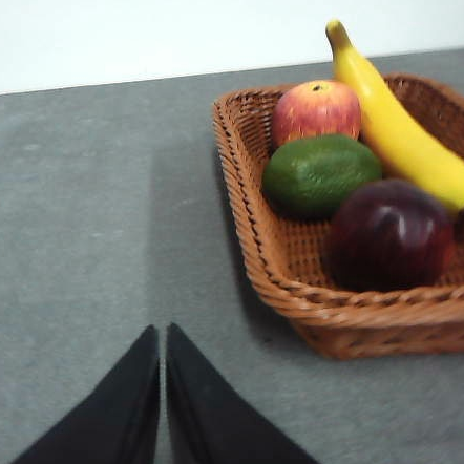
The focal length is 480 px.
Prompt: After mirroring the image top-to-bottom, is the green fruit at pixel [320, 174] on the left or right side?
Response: right

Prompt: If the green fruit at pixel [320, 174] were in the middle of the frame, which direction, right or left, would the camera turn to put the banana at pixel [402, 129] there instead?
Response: right

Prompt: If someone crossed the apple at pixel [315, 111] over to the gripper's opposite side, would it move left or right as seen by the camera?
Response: left

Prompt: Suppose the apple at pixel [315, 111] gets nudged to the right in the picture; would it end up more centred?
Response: no

